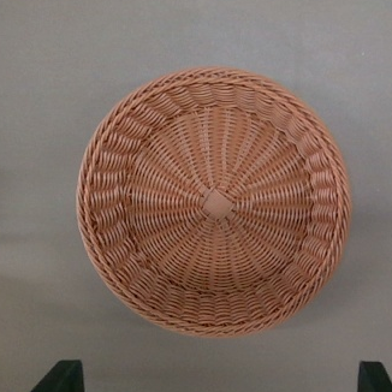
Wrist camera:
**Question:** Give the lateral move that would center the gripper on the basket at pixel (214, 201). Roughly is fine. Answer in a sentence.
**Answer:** Relative to the jaws, the side-to-side position of the basket at pixel (214, 201) is 0.04 meters to the left.

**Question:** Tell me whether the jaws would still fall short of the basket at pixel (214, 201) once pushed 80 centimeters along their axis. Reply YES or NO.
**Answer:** NO.

